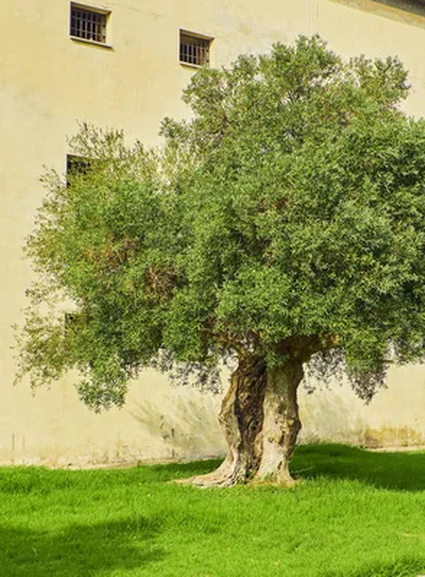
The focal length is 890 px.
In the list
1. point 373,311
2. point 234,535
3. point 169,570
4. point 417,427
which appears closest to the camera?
point 169,570

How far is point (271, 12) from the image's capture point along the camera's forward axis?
21.6 metres

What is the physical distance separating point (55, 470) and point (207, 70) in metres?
7.11

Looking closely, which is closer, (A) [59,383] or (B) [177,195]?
(B) [177,195]

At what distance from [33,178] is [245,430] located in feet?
22.8

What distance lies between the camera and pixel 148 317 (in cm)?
1349

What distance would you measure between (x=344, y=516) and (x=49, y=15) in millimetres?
12079

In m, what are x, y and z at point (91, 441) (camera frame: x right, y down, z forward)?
(-2.43, 3.08, 18.16)

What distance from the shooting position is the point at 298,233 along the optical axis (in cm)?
1221

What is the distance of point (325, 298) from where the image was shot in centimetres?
1227

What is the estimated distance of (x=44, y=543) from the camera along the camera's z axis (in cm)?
1010

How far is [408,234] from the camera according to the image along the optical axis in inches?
490

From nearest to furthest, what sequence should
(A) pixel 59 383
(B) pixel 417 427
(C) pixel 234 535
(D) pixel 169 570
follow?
(D) pixel 169 570, (C) pixel 234 535, (A) pixel 59 383, (B) pixel 417 427

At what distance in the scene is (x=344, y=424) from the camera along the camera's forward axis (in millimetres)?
21839

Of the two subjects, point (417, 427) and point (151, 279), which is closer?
point (151, 279)

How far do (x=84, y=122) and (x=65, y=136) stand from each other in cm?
56

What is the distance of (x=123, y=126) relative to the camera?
19.3 meters

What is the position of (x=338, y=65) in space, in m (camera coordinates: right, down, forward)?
(2.11, -3.71, 14.75)

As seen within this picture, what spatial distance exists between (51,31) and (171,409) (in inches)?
329

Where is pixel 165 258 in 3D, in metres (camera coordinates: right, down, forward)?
(-0.69, -0.45, 13.21)

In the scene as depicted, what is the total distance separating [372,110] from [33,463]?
30.7 feet

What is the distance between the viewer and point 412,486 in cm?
1489

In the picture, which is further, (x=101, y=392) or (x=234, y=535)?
(x=101, y=392)
